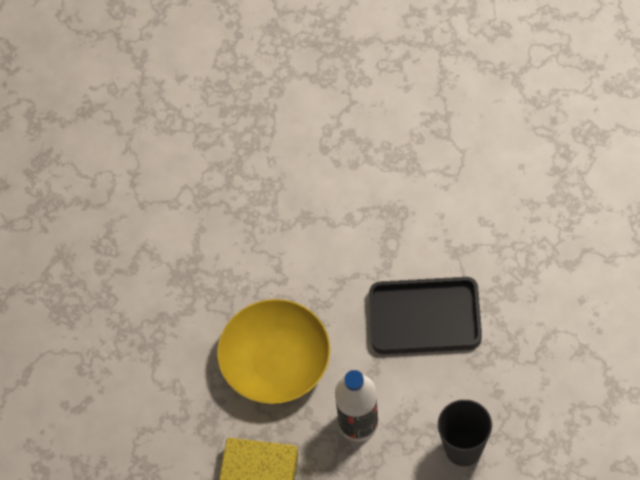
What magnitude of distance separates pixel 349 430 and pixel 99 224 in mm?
589

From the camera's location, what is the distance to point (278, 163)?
3260mm

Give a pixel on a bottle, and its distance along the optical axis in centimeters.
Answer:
[356,406], 290.1 centimeters

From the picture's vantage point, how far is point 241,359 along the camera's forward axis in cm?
309.2

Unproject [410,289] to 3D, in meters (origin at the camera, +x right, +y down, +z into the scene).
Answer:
(0.151, 0.083, 3.137)

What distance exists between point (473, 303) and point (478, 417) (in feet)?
0.779

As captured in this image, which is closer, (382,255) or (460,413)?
(460,413)

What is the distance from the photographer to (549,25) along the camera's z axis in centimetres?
335.4

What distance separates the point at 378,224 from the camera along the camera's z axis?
319.7 centimetres

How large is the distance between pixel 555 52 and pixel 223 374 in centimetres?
84.5

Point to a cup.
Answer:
[464, 431]

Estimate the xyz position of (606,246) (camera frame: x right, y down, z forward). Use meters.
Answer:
(0.481, 0.011, 3.156)

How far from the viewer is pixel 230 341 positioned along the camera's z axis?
3.087 metres

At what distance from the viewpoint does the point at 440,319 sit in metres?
3.110

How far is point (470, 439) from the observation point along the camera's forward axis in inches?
118.64

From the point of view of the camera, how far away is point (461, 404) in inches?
115.75

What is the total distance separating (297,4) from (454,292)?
640 mm
